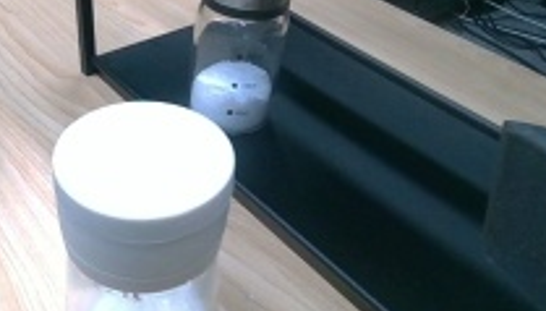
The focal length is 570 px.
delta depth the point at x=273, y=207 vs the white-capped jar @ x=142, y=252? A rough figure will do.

about 18 cm

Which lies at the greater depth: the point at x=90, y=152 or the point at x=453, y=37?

the point at x=453, y=37

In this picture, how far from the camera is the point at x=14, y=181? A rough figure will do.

about 31 cm

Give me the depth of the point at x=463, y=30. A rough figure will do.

about 220 cm

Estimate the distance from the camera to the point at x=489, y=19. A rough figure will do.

about 230 cm

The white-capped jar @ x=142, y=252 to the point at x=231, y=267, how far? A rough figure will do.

about 16 cm

